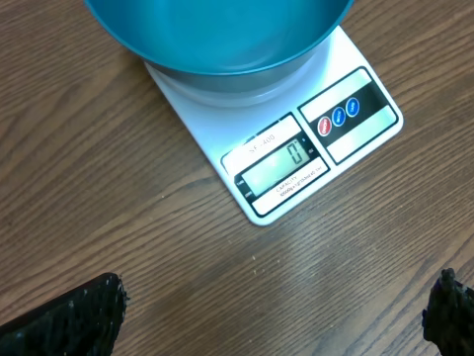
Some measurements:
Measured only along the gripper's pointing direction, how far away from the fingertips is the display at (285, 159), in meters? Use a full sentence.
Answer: Measured along the approach axis, the fingertips are short of the display at (285, 159) by 0.159 m.
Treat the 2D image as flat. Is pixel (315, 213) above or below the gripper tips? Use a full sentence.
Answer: Pixel (315, 213) appears above the gripper tips in the 2D image.
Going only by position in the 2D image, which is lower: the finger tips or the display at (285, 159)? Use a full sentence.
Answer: The finger tips are lower in the 2D image.
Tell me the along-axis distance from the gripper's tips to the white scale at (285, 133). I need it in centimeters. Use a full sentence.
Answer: Projected onto the approach axis, the distance from the fingertips to the white scale at (285, 133) comes to 16.9 cm.
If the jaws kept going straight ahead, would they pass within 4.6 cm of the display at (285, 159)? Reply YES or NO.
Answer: YES
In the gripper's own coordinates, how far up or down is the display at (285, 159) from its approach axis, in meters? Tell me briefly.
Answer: Shift 0.024 m down.
